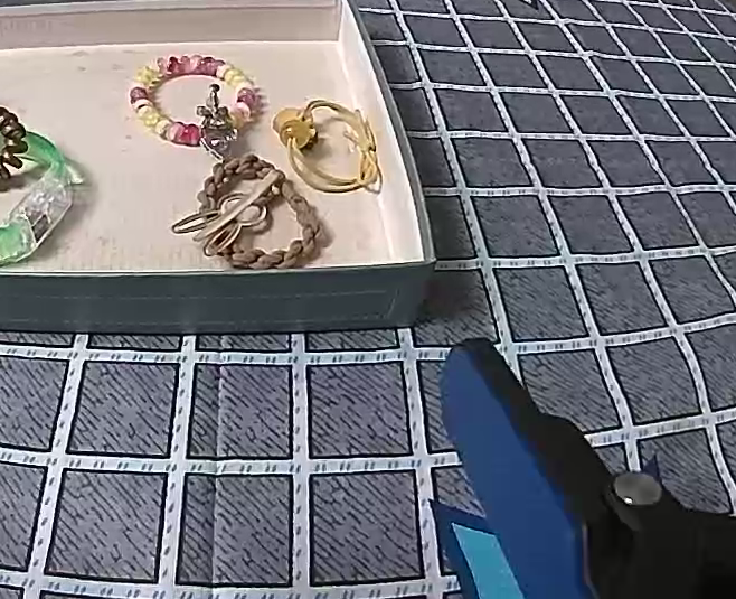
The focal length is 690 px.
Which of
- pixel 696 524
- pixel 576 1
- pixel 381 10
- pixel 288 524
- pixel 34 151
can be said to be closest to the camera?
pixel 696 524

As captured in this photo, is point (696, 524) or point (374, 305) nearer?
point (696, 524)

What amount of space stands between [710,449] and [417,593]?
0.127 meters

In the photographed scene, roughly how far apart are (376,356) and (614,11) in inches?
14.50

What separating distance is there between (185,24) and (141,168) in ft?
0.392

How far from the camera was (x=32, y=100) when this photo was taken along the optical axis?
31.6cm

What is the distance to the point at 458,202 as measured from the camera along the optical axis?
311mm

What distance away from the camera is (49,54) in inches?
13.62

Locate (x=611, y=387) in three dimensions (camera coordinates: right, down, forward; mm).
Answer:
(95, 37, 255)

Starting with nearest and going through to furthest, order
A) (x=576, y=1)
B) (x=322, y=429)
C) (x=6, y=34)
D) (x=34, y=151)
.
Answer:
(x=322, y=429), (x=34, y=151), (x=6, y=34), (x=576, y=1)

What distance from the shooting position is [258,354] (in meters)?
0.246

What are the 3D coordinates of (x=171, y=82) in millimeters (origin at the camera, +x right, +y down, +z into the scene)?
(-102, -114, 339)

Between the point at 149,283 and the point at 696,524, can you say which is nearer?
the point at 696,524

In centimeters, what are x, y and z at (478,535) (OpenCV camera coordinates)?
(3.8, 7.6, 21.3)

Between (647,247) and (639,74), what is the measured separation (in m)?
0.167

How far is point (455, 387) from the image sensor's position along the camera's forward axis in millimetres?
115

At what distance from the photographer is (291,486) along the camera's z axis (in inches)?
8.45

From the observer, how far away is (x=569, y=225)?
1.015 feet

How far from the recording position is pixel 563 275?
0.289 metres

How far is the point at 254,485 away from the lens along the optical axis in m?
0.213

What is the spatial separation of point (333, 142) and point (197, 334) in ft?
0.412

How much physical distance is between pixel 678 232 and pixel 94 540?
11.20 inches

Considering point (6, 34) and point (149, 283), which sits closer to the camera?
point (149, 283)
